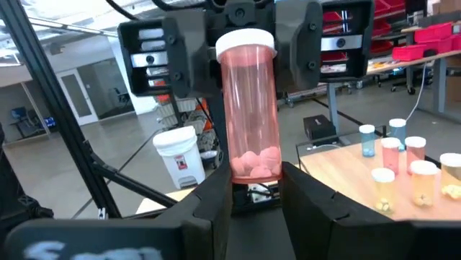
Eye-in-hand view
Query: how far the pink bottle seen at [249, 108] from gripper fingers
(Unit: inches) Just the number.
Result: 1.1
